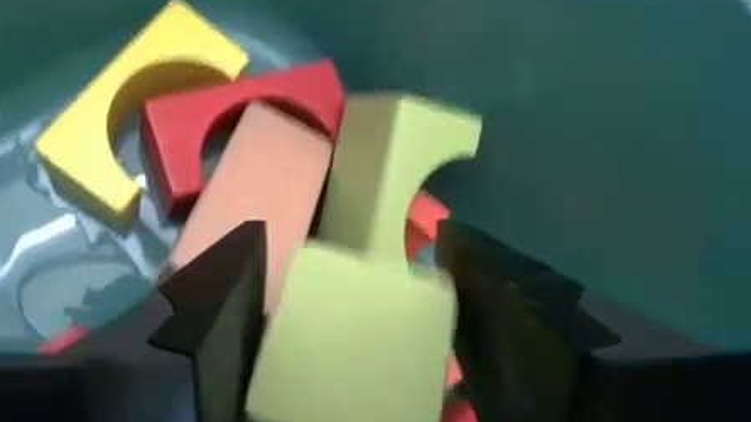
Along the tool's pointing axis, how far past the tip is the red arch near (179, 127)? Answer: About 5.0 cm.
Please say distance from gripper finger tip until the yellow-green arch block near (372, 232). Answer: About 2.9 cm.
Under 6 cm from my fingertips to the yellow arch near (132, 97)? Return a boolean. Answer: False
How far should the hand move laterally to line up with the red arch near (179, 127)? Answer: Left 4.4 cm.
